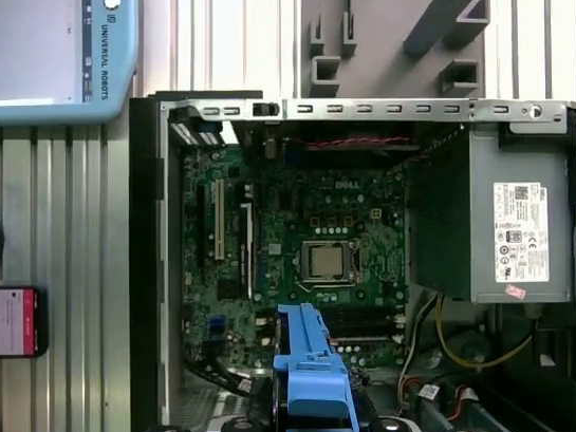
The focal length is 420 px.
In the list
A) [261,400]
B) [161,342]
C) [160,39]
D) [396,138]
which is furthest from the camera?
[160,39]

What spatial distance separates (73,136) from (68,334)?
22.5 centimetres

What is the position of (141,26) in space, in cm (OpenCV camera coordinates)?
(-16.8, -21.7, 48.3)

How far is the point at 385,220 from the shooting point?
465 mm

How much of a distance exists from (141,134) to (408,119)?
197mm

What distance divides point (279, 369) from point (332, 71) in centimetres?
38.4

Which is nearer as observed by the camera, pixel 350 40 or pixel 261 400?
pixel 261 400

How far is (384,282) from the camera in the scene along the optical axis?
0.459 meters

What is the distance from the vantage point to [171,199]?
1.129 ft

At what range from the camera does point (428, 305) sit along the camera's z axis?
45.3cm

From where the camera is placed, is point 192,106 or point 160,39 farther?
point 160,39

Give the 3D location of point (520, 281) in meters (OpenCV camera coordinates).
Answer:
(0.180, 0.051, 0.324)

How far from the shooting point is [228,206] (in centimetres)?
45.6

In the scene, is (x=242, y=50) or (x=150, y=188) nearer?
(x=150, y=188)

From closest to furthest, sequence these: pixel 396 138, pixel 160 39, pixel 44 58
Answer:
1. pixel 396 138
2. pixel 44 58
3. pixel 160 39

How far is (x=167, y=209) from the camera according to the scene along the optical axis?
12.13 inches

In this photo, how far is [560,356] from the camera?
1.056 feet

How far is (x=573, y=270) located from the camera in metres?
0.324

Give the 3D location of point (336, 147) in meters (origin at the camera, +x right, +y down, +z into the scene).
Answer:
(0.037, -0.052, 0.324)

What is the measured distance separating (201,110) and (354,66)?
0.243 metres

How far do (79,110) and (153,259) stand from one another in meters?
0.229

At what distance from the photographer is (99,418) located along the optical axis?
1.506 feet

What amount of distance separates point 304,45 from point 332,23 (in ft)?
0.133
